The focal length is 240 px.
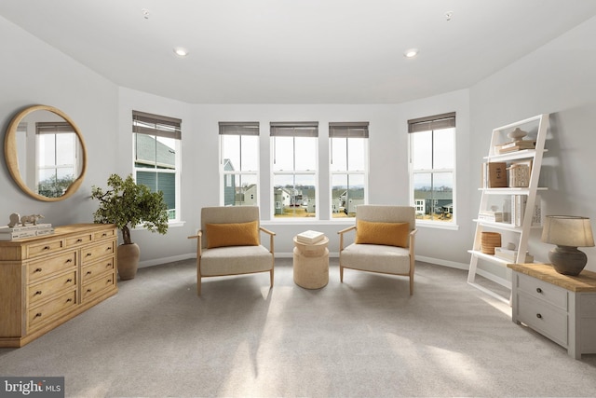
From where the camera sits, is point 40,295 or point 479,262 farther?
point 479,262

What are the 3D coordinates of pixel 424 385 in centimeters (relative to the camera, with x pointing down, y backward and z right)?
(114, -149, 77)

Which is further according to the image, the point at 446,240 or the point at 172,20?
the point at 446,240

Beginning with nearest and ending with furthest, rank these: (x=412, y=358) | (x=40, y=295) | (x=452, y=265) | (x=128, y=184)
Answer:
1. (x=412, y=358)
2. (x=40, y=295)
3. (x=128, y=184)
4. (x=452, y=265)

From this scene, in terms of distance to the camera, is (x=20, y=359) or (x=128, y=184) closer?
(x=20, y=359)

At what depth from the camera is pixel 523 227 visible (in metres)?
2.51

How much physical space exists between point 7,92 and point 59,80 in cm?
57

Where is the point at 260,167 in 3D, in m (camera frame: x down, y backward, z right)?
(-0.57, -4.36, -0.67)

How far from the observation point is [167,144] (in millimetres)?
4141

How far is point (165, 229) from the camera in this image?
10.9 feet

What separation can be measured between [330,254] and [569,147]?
3.25 meters

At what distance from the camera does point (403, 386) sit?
1486 mm

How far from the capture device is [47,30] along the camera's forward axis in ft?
7.86

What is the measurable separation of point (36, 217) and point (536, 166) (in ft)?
15.6

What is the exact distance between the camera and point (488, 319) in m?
2.26

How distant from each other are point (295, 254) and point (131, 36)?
116 inches

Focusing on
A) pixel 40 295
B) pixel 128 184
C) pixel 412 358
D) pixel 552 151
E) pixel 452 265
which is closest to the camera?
pixel 412 358

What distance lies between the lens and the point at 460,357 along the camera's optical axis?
1.74 meters

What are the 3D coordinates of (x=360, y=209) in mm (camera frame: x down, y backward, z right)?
(147, -3500, 901)

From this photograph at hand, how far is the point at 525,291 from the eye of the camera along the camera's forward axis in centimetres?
210

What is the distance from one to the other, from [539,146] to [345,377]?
111 inches

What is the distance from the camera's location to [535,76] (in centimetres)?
271

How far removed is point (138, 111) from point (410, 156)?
4.48 m
